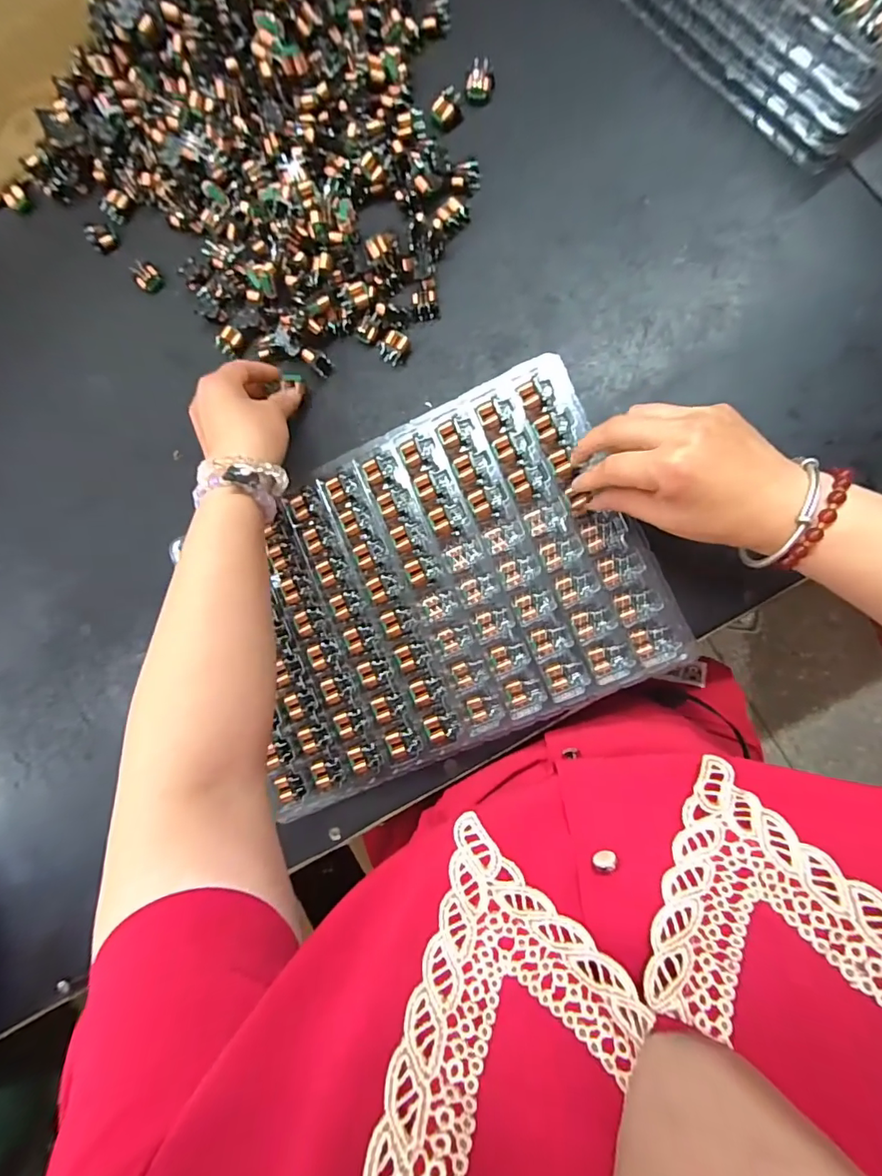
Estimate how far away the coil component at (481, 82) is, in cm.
37.8
